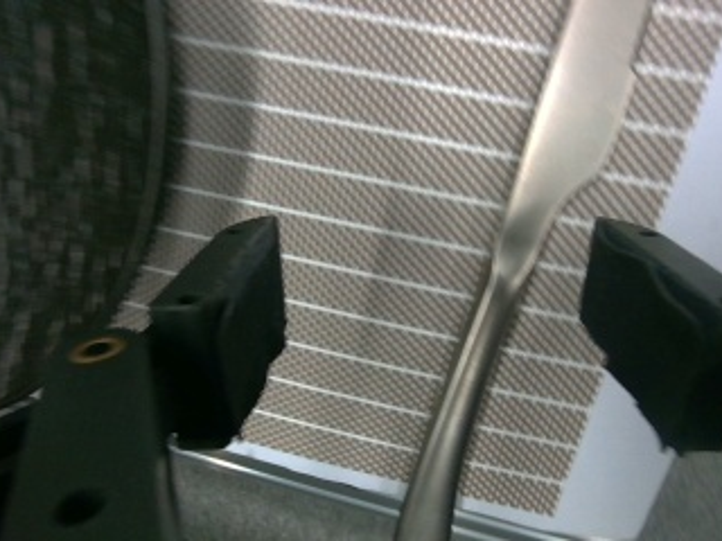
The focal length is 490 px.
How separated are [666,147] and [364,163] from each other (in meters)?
0.074

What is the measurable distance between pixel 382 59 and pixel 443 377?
87 millimetres

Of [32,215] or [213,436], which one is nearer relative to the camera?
[213,436]

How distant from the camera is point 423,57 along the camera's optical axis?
0.116 meters

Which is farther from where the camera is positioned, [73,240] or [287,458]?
[287,458]

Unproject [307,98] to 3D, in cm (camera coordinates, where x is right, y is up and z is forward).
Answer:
(-1.3, 4.3, 12.3)

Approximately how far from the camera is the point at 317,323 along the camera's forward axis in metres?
0.141

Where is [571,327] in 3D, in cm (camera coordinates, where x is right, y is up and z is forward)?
(5.8, -1.6, 12.9)

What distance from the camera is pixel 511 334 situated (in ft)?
0.433

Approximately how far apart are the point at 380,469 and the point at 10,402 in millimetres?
111

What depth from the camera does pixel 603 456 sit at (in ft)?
0.455

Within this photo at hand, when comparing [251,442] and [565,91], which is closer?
[565,91]

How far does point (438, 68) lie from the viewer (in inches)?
4.56

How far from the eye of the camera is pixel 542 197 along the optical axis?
12.0cm

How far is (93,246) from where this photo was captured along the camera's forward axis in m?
0.130

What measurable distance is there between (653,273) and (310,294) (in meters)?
0.087

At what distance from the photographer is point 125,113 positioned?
119 mm

